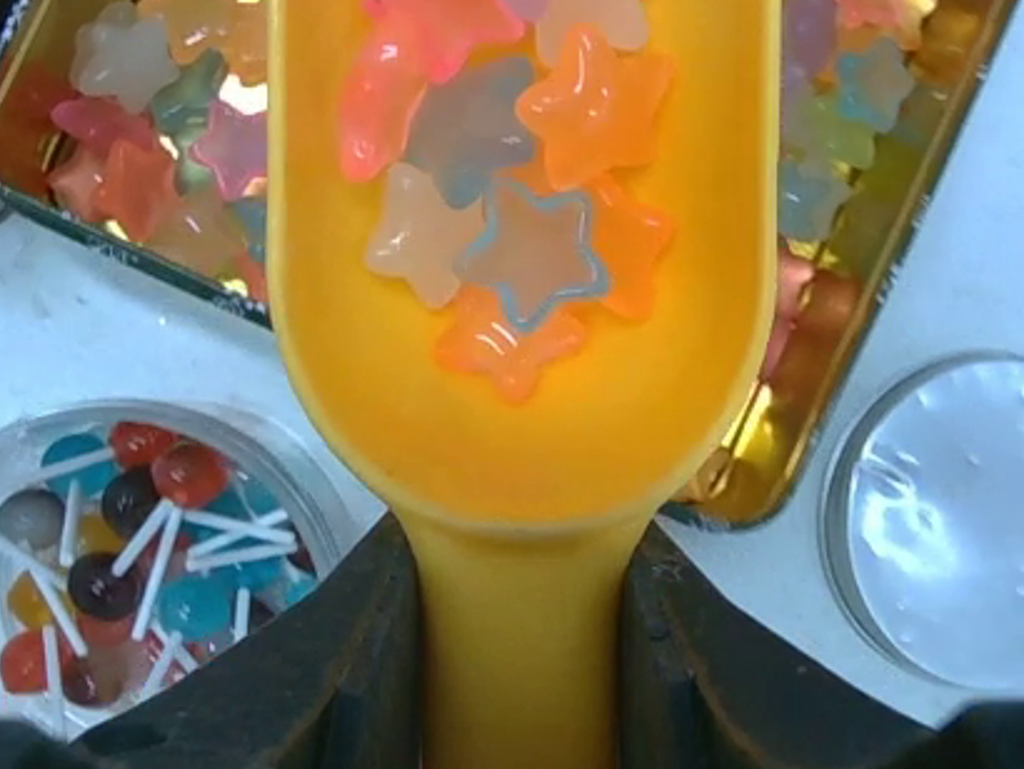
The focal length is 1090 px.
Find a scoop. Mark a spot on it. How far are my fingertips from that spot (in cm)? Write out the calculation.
Where the fingertips would meet: at (517, 534), depth ≈ 14.9 cm
Scoop: at (528, 488), depth ≈ 11.7 cm
Forward = object depth - fingertip depth = 11.7 - 14.9 = -3.2 cm
Right of the fingertips ≈ 0.2 cm
Down from the fingertips ≈ -0.9 cm
Straight-line distance = √(forward² + right² + down²) = √((-3.2)² + 0.2² + (-0.9)²) = 3.3 cm
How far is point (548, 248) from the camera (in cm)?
12.3
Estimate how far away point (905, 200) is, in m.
0.225
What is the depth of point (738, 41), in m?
0.120
